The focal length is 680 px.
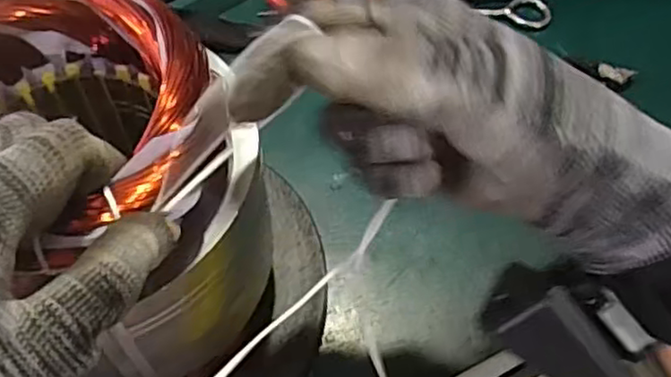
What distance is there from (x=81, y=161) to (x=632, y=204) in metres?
0.175

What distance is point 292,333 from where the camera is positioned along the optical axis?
37.3 cm

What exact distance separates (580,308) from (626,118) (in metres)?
0.073

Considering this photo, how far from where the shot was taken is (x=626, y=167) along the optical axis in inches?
8.45

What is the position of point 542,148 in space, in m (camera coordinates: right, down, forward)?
(0.063, -0.013, 0.207)

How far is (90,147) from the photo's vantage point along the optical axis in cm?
21.6

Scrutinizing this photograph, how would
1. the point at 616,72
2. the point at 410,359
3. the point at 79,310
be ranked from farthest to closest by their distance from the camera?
the point at 616,72 → the point at 410,359 → the point at 79,310

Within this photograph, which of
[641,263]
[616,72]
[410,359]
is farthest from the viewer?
[616,72]

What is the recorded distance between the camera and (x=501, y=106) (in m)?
0.202

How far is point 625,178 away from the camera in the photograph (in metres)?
0.216

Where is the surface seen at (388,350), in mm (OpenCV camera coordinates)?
(29, 88, 381)

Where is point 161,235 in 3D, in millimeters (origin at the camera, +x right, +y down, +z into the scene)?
(-57, 15, 228)

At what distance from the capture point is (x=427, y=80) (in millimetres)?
202

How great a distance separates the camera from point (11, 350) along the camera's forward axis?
189 millimetres

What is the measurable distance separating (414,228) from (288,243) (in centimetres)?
7.9

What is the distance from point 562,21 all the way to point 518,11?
34 mm

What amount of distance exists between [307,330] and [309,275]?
1.25 inches

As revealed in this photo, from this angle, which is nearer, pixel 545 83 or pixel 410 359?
pixel 545 83

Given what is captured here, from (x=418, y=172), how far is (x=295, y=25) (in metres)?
0.066

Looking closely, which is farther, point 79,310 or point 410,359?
point 410,359

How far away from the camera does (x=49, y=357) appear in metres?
0.194

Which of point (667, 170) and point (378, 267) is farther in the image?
point (378, 267)

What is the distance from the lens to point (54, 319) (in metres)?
0.198
